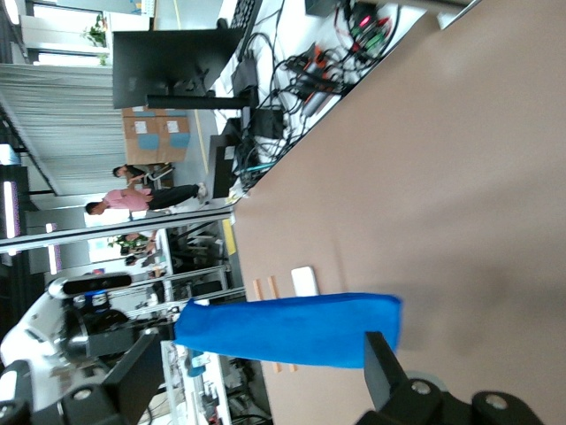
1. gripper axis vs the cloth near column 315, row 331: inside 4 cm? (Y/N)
N
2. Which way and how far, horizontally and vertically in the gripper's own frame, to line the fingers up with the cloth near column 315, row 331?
4.2 cm right and 7.5 cm down
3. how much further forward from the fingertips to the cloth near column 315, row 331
roughly 16.3 cm
